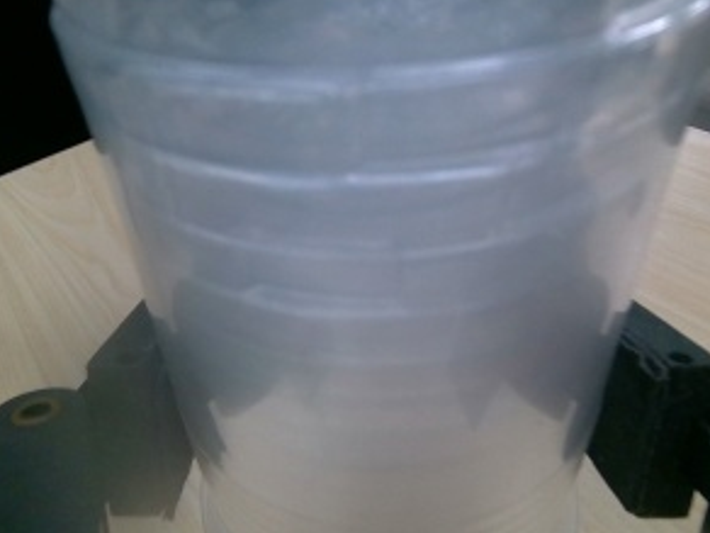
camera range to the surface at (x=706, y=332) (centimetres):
24
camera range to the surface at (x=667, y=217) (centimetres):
30
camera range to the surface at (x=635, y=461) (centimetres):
8
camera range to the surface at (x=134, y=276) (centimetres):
29
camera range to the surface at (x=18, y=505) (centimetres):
5
